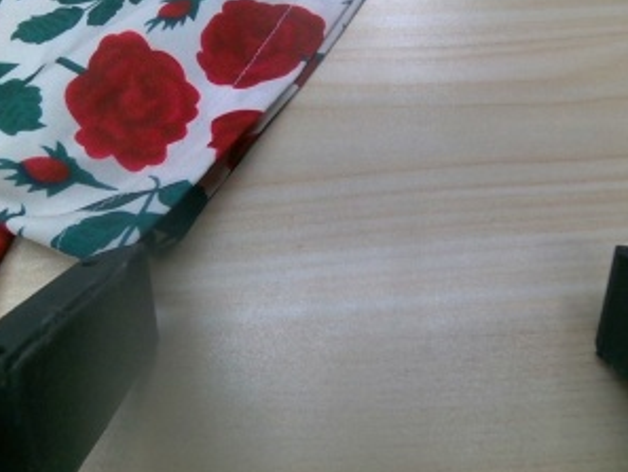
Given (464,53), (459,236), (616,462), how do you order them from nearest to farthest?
(616,462), (459,236), (464,53)

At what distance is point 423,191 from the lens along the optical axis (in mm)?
113

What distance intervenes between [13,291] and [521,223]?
0.387 feet

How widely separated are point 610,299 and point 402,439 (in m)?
0.05

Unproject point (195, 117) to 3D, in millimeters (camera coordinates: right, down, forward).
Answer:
(-30, -30, 117)

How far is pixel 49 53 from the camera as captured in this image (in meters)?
0.13

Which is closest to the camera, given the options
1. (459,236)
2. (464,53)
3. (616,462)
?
(616,462)

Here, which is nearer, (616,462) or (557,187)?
(616,462)

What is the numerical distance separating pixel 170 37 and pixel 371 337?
0.10 meters

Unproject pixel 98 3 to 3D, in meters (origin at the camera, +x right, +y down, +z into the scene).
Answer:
(-0.064, -0.069, 0.137)

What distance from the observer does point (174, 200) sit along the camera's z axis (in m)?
0.10

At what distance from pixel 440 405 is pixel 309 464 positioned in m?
0.03

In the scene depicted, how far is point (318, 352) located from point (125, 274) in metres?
0.04

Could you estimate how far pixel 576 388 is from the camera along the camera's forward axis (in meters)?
0.09

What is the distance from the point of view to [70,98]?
0.11 m

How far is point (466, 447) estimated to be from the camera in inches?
3.42

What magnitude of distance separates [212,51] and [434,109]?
0.206 feet

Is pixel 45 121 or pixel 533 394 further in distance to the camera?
pixel 45 121

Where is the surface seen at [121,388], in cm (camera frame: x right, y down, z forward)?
(-3.0, 2.4, 7.4)

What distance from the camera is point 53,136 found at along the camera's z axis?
0.11m

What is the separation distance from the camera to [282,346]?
0.319 ft

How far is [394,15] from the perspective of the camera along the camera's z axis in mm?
142
